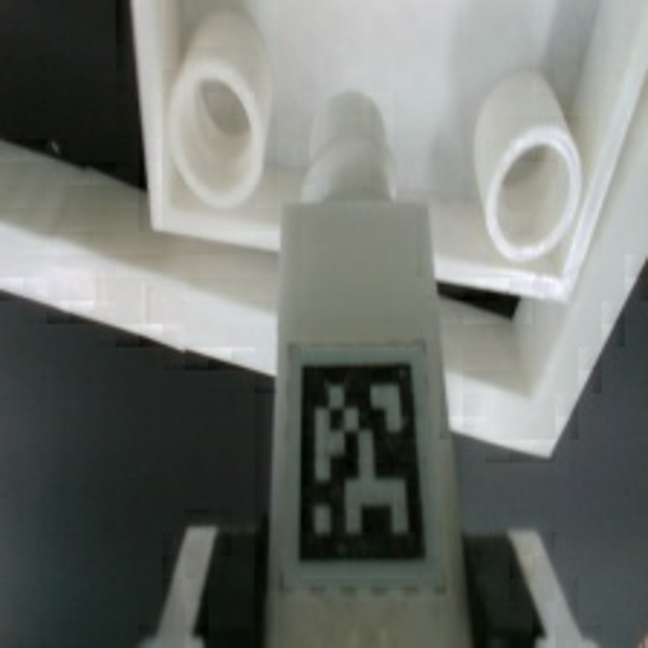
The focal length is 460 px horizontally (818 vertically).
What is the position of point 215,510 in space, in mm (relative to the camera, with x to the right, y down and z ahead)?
(-72, 68, 290)

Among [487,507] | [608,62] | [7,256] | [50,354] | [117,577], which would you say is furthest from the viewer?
[117,577]

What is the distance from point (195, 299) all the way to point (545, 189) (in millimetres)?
143

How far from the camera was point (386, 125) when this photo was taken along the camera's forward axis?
0.608 ft

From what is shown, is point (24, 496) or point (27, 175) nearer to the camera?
point (27, 175)

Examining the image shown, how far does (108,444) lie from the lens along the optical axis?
0.27 metres

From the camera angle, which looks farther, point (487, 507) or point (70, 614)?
point (70, 614)

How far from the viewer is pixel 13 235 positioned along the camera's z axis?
0.18m

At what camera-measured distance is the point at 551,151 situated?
17.8 centimetres

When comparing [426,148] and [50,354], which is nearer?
[426,148]

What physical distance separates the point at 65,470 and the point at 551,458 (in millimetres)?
286

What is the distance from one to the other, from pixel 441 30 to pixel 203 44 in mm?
87

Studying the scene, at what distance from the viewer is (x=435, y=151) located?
0.621ft

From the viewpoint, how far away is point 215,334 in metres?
0.19

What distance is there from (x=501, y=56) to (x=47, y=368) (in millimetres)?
238

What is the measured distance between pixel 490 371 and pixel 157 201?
14.8 cm

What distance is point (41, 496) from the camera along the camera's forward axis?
0.943 feet

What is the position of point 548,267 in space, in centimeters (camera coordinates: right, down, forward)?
(8.7, -1.1, 18.2)

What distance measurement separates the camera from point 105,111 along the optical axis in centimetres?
19.0

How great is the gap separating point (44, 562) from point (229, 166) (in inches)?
9.71

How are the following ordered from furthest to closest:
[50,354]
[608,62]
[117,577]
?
[117,577] > [50,354] > [608,62]

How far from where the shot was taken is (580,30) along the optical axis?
170mm

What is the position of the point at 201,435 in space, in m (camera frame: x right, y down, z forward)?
(-0.073, 0.038, 0.263)
